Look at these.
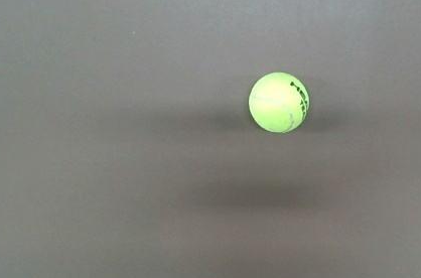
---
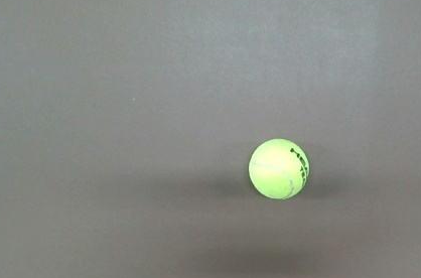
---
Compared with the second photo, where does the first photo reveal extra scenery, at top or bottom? bottom
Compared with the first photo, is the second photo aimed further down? no
